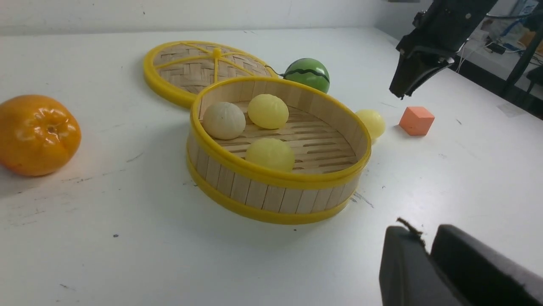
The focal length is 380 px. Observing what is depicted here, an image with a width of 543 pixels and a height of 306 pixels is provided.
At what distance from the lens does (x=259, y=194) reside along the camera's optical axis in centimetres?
38.7

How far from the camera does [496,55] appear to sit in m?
1.225

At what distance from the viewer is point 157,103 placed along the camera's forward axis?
21.28 inches

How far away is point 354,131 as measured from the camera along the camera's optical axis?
0.493 metres

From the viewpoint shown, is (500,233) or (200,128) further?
(500,233)

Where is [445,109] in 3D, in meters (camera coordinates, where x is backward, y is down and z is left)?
(-0.742, -0.094, -0.331)

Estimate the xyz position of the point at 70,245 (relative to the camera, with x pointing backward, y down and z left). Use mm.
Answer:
(-335, 76, 176)

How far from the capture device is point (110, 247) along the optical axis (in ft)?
1.120

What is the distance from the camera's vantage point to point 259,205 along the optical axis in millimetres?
394

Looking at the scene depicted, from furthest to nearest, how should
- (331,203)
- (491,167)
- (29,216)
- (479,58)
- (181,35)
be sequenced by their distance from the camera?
(479,58), (181,35), (491,167), (331,203), (29,216)

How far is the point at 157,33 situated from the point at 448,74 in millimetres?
665

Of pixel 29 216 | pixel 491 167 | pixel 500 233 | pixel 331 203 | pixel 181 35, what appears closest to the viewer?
pixel 29 216

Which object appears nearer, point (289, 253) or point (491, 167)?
point (289, 253)

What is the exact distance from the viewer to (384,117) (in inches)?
25.97

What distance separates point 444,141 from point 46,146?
0.564 m

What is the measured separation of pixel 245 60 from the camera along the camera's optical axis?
0.648m

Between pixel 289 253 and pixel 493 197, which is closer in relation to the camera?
pixel 289 253

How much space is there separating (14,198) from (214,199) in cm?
18.7

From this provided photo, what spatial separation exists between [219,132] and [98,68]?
0.883 ft

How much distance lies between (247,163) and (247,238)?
0.075 metres

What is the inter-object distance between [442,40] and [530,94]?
80.8 cm

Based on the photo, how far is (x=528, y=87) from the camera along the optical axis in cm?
107.0

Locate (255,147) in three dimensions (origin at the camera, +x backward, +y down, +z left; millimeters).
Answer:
(-410, -11, 20)
